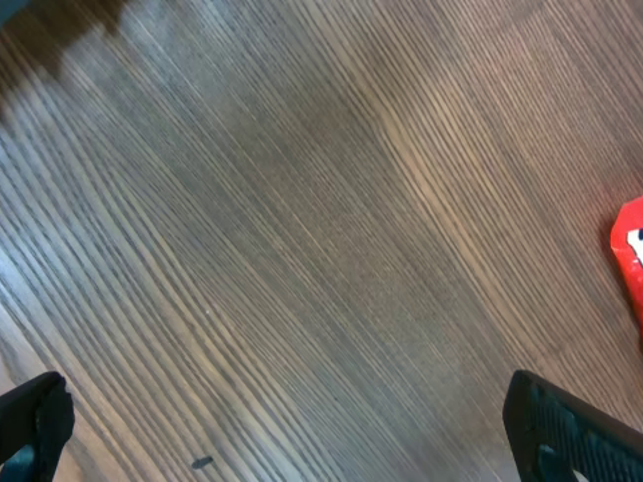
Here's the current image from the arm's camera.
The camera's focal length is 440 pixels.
How far is the spot at pixel <42, 343> from me, looking through this camera? Tell me briefly.
I'd estimate 23.0 cm.
How far off is the spot at pixel <596, 360> from whoever took this picture? Tell me briefly.
It's 25.5 cm away.
How far does the camera sit from the spot at pixel <131, 229>? Tell me briefly.
Estimated at 22.3 cm.
Please report the distance between the lens and the spot at pixel <67, 346>. Tell me briefly.
Its depth is about 23.1 cm.
